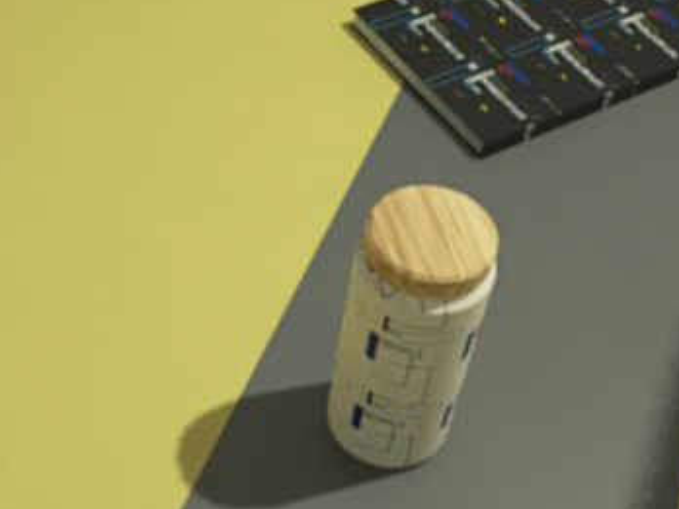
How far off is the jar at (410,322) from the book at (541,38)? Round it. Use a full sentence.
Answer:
From the book at (541,38) to the jar at (410,322) it is 38 centimetres.
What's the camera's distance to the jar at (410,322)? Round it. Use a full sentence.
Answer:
Along the camera's viewing axis, the jar at (410,322) is 59 centimetres out.
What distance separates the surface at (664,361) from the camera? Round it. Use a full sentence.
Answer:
The range from the camera to the surface at (664,361) is 75 centimetres.
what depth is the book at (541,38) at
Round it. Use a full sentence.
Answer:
The camera's distance to the book at (541,38) comes out to 91 centimetres.
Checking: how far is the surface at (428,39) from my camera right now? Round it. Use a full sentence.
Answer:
The depth at the surface at (428,39) is 90 centimetres.
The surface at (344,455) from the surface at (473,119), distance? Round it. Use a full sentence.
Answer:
A straight line from the surface at (344,455) to the surface at (473,119) would be 27 centimetres long.
